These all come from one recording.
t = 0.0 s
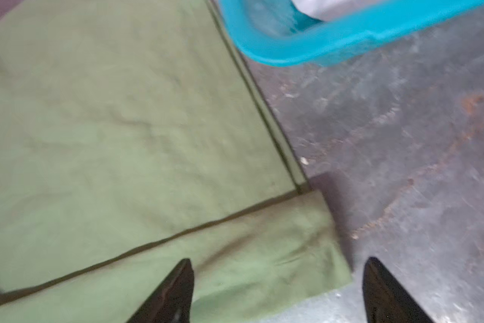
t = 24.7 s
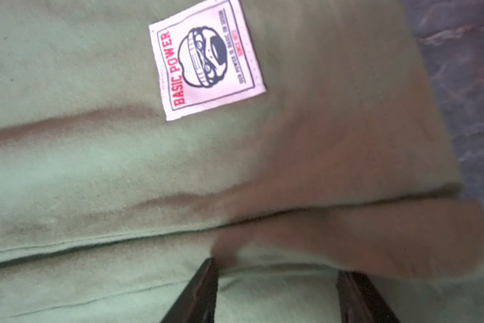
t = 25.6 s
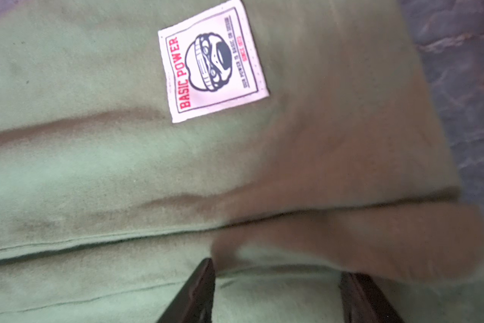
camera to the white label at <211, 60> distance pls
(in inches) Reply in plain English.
The image puts the white label at <211, 60> at a depth of 4.1 inches.

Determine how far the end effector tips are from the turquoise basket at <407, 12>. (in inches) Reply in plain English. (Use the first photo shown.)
Measured from the fingertips, the turquoise basket at <407, 12> is 4.4 inches away.

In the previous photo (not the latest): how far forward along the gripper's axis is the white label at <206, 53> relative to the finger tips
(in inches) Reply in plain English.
The along-axis distance from the fingertips to the white label at <206, 53> works out to 1.7 inches.

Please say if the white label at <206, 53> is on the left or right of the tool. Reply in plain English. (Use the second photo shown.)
Aligning the TCP with the white label at <206, 53> requires a shift to the left.

